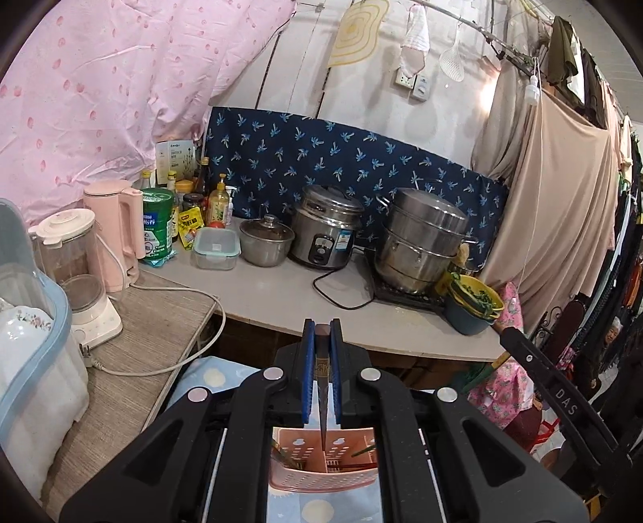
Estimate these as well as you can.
1. distance camera the spot at pixel (222, 276)
Reply in plain English.
That's 0.69 meters.
2. Say the depth of the spot at pixel (425, 268). Reply in plain English.
I'd say 0.76 meters.
3. Give me the depth of the tabletop at (277, 296). Reply in plain English.
The tabletop at (277, 296) sits about 0.69 meters away.
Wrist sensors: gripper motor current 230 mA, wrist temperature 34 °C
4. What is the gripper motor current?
230 mA
5. How much further away from here is the spot at pixel (473, 260) than the spot at pixel (349, 431)? Reply in plain English.
Roughly 0.74 meters farther from the camera.
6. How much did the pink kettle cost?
The photo can't tell.
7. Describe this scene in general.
This is a crowded home kitchen corner seen from above a black gripper. Counters along the wall hold small appliances, bottles and cookware in front of a dark blue patterned cloth. Clothes and fabric hang on the right, and a pink sheet with a spotted print covers the upper left.
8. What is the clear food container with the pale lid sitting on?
It is sitting on the light-coloured counter.
